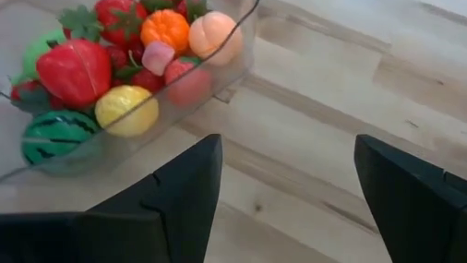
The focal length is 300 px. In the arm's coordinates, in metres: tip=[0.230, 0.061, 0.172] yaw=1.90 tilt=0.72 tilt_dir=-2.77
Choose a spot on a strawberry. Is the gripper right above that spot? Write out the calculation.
Strawberry: pixel (120, 14)
Spot straight below the gripper: (287, 186)
Offset right in the image: about -0.166 m
Offset up in the image: about 0.163 m
Image right, in the arm's axes = (cos(yaw), sin(yaw)) = (cos(1.90), sin(1.90)) = (-0.323, 0.946)
Image up, in the arm's axes = (-sin(yaw), cos(yaw)) = (-0.946, -0.323)
Move = offset right * image right + offset up * image up = -0.166 * (-0.323, 0.946) + 0.163 * (-0.946, -0.323) = (-0.101, -0.210) m
Goal = tip + move = (0.230, 0.061) + (-0.101, -0.210) = (0.129, -0.149) m
Distance to move = sqrt((-0.101)^2 + (-0.210)^2) = 0.233 m
Lined up (within 0.02 m)? 0.233 >= 0.02, so no
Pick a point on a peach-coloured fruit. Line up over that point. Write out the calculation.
Peach-coloured fruit: pixel (215, 37)
Spot straight below the gripper: (287, 186)
Offset right in the image: about -0.068 m
Offset up in the image: about 0.137 m
Image right, in the arm's axes = (cos(yaw), sin(yaw)) = (cos(1.90), sin(1.90)) = (-0.323, 0.946)
Image up, in the arm's axes = (-sin(yaw), cos(yaw)) = (-0.946, -0.323)
Move = offset right * image right + offset up * image up = -0.068 * (-0.323, 0.946) + 0.137 * (-0.946, -0.323) = (-0.108, -0.109) m
Goal = tip + move = (0.230, 0.061) + (-0.108, -0.109) = (0.122, -0.048) m
Distance to move = sqrt((-0.108)^2 + (-0.109)^2) = 0.153 m
Already lined up (within 0.02 m)? 0.153 >= 0.02, so no
